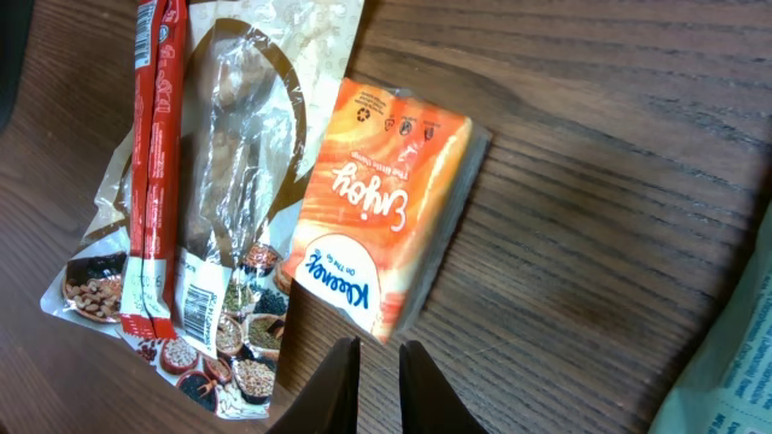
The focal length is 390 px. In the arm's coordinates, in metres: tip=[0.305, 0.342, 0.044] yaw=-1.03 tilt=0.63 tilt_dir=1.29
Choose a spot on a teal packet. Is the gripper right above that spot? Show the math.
Teal packet: pixel (719, 397)
Spot straight below the gripper: (447, 313)
Offset right in the image ≈ 0.072 m
Offset up in the image ≈ -0.007 m
Image right, in the arm's axes = (cos(yaw), sin(yaw)) = (cos(-1.03), sin(-1.03)) = (0.515, -0.857)
Image up, in the arm's axes = (-sin(yaw), cos(yaw)) = (0.857, 0.515)
Move = offset right × image right + offset up × image up = 0.072 × (0.515, -0.857) + (-0.007) × (0.857, 0.515) = (0.031, -0.065) m
Goal = tip + move = (0.305, 0.342) + (0.031, -0.065) = (0.336, 0.277) m
Length of the move = √(0.031² + (-0.065)²) = 0.072 m
Lined up (within 0.02 m)? 0.072 ≥ 0.02, so no
